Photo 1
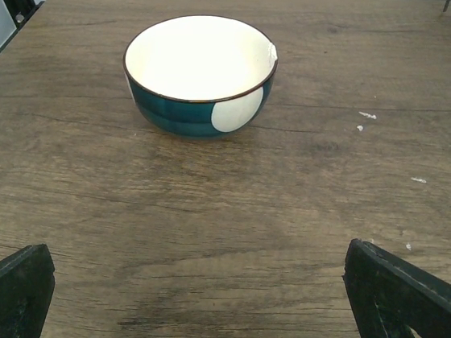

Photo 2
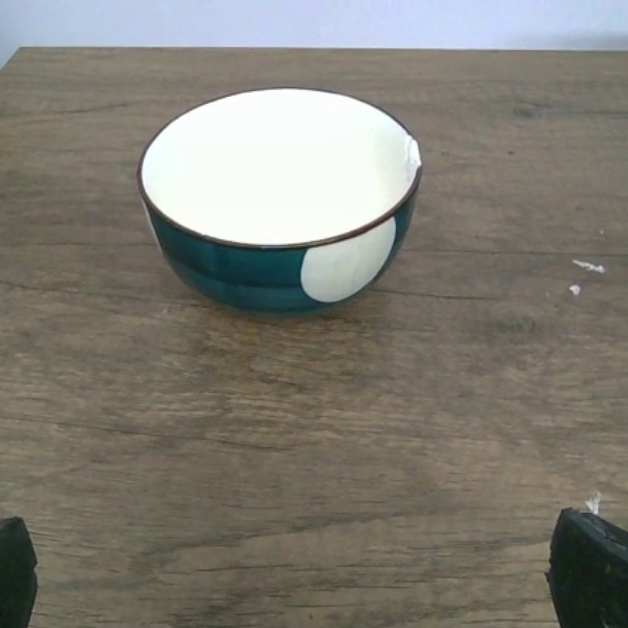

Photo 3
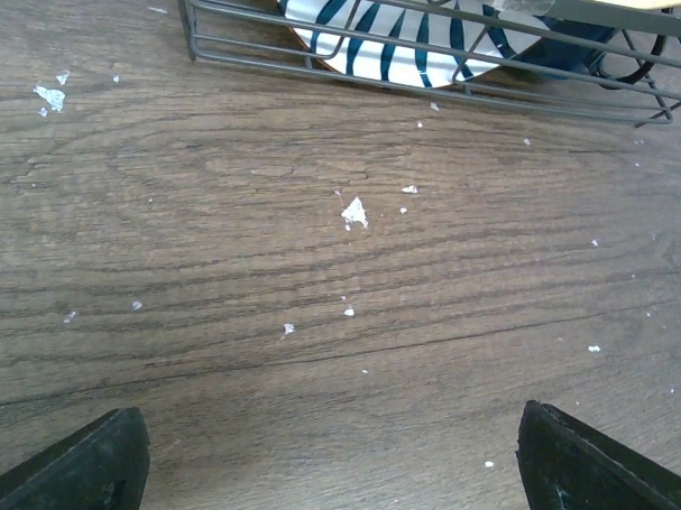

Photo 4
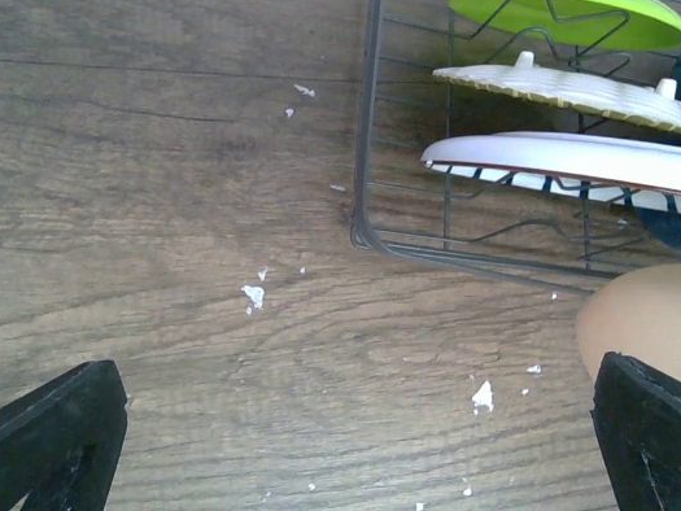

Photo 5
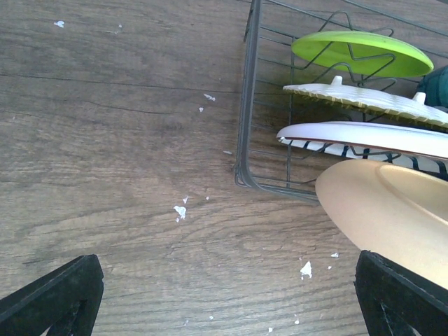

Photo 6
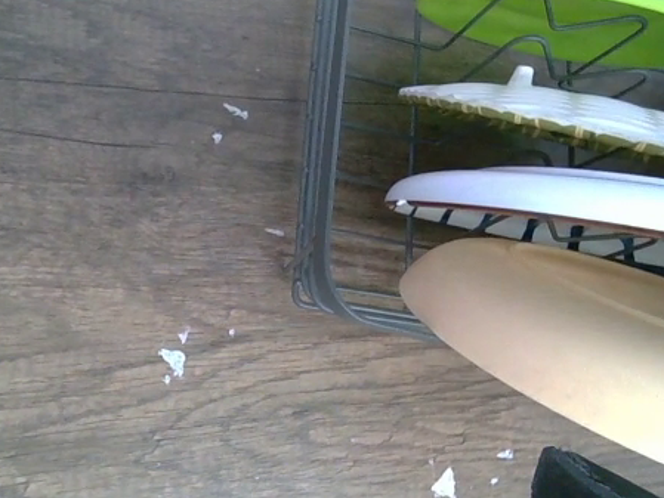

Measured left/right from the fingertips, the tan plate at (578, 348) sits 4 inches right.
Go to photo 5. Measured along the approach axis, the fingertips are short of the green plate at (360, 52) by 10 inches.
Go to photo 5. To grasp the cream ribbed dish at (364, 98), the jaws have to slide right.
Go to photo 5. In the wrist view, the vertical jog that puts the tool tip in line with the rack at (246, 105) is 1 inch up.
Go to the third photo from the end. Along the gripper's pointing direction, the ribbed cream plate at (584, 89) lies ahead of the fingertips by 6 inches.
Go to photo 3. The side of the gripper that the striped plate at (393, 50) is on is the right.
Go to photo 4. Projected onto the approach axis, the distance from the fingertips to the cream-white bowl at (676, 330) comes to 2 inches.
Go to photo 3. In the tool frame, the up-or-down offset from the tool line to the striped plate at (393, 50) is 3 inches up.
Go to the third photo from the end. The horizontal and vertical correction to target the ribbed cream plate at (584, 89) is 4 inches right and 1 inch up.
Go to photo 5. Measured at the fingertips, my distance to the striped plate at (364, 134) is 5 inches.
